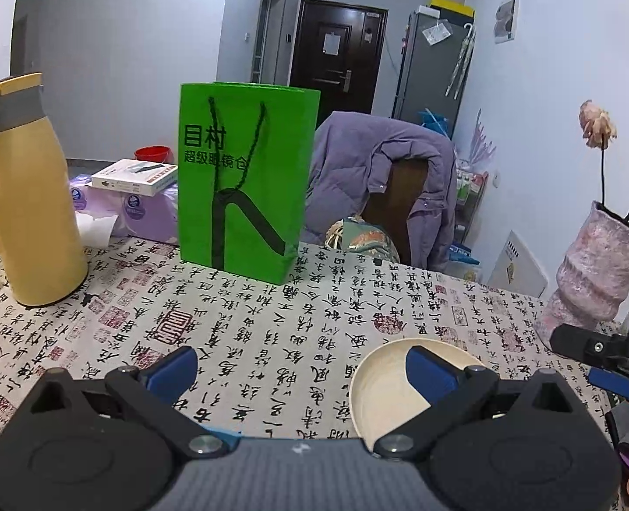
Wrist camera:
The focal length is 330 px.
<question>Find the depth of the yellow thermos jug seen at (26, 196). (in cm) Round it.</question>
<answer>27 cm</answer>
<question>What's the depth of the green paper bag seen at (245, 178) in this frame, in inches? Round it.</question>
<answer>15 in</answer>
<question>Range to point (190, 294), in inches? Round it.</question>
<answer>17 in</answer>
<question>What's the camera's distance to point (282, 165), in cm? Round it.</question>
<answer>40 cm</answer>
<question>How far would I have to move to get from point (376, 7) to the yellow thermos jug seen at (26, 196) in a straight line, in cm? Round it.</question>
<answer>469 cm</answer>
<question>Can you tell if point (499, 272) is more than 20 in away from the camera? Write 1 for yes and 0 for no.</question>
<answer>1</answer>
